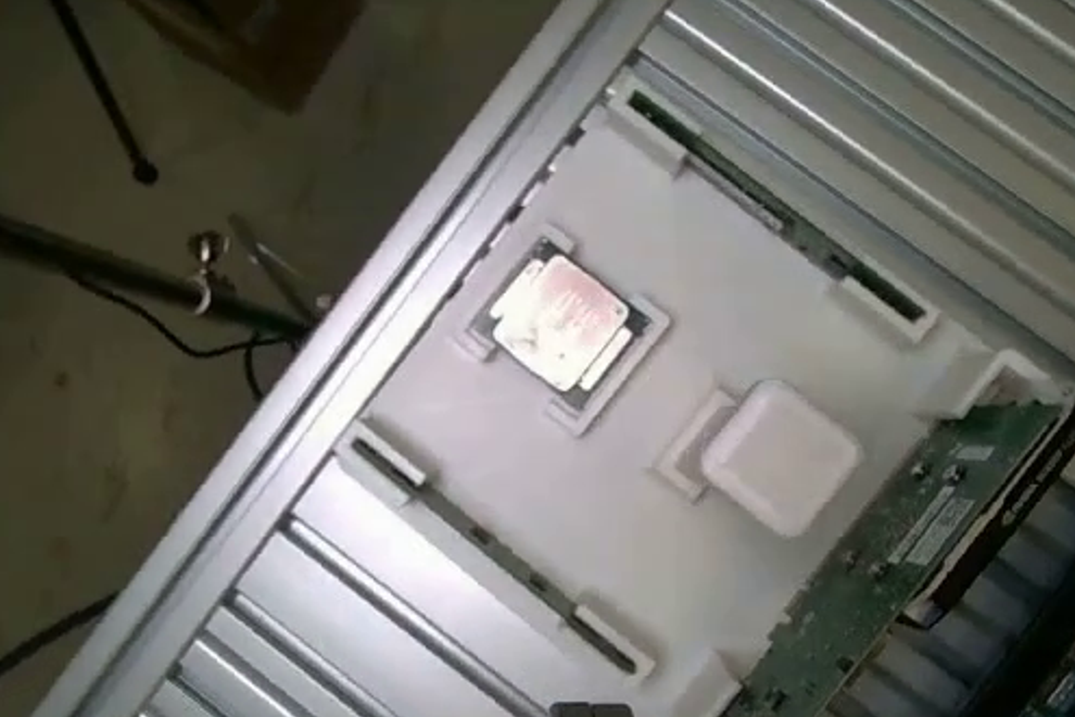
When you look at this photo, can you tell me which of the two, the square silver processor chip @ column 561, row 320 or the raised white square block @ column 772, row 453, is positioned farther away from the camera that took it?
square silver processor chip

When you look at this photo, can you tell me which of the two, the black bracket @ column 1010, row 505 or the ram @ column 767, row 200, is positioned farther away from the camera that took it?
ram

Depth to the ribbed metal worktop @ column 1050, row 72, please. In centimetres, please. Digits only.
33.9

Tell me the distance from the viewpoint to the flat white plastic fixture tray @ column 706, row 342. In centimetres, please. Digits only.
33.6

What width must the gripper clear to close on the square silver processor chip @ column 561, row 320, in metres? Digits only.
0.053

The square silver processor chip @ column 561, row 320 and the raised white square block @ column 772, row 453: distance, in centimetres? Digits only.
14.7

